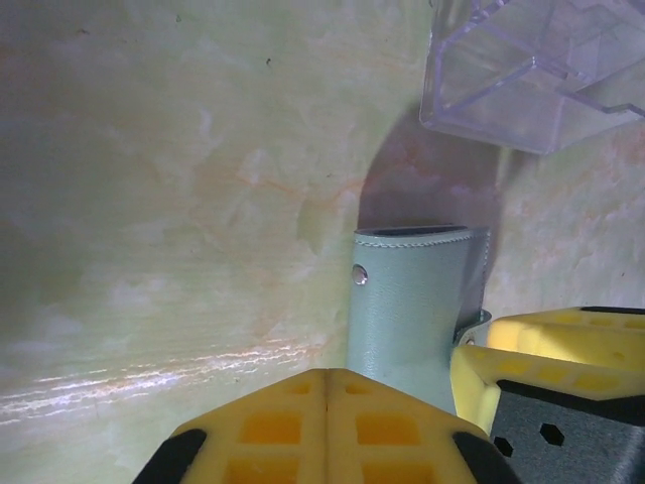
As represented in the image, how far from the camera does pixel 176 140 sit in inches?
4.52

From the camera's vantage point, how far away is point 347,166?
0.150 m

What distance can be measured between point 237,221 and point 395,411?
8.1cm

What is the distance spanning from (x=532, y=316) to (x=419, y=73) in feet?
0.365

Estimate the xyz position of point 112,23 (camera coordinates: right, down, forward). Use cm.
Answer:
(-5.4, -5.6, 10.1)

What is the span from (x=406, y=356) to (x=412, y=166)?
0.078 meters

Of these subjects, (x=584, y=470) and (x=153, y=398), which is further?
(x=153, y=398)

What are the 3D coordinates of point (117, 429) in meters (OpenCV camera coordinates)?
(-0.063, 0.057, 0.120)

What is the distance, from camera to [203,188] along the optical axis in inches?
4.79

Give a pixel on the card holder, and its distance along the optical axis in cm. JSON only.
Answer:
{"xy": [408, 314], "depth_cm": 14.9}

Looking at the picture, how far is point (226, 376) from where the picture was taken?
0.451 ft

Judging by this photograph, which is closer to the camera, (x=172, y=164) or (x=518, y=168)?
(x=172, y=164)

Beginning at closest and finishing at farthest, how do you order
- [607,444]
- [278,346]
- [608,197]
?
[607,444], [278,346], [608,197]

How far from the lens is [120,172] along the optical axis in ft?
0.355

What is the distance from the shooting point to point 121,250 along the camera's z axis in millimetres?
112

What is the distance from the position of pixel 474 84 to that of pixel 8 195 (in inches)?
7.09

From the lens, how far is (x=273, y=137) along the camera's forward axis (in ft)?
0.431

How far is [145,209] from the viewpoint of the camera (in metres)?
0.114
